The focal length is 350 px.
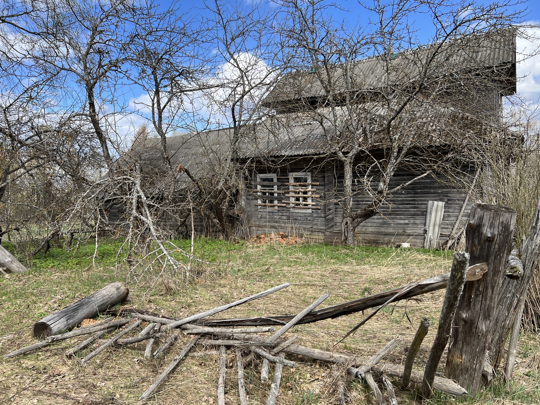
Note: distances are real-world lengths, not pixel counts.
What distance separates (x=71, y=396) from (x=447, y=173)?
993 centimetres

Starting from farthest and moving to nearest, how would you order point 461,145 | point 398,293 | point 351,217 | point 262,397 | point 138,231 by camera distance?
point 351,217
point 461,145
point 138,231
point 262,397
point 398,293

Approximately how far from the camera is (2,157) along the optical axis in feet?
27.9

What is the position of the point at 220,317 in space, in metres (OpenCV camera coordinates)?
(-0.70, 1.60, 4.94)

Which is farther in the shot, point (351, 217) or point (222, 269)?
point (351, 217)

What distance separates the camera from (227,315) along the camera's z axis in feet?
16.5

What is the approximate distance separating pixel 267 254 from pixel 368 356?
19.6 feet

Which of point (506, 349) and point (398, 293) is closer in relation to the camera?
point (398, 293)

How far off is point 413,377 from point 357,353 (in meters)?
0.84

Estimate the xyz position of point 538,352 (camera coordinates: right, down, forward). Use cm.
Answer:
(271, 152, 358)

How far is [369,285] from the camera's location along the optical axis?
6534 mm

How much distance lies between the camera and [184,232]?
14.2 meters

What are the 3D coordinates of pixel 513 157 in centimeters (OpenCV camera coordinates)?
(352, -65, 513)

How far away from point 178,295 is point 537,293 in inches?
199

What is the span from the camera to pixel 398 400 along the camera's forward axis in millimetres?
2954

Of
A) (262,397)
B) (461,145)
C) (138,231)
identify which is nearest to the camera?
(262,397)

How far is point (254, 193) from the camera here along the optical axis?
12773 mm

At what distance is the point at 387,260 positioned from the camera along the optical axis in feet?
26.8

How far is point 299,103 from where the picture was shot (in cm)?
1075

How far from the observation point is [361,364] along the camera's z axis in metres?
3.19

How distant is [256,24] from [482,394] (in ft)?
34.9

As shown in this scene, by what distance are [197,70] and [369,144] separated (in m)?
5.62
